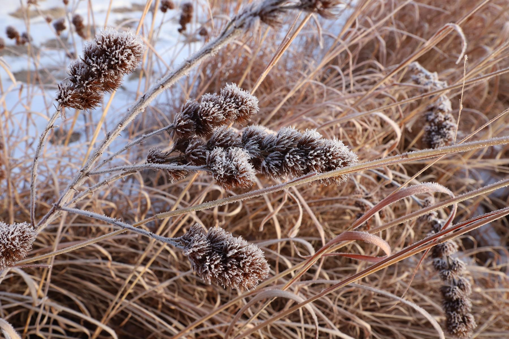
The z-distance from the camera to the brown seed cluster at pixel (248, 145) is 0.169 metres.
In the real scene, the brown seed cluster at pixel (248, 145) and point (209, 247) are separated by 0.036 metres, point to point.
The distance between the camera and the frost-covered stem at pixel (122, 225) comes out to 0.163 metres.
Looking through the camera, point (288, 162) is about 0.158 metres away.
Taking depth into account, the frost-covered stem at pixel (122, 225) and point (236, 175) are 0.042 metres apart.
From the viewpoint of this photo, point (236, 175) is 0.152 metres away.
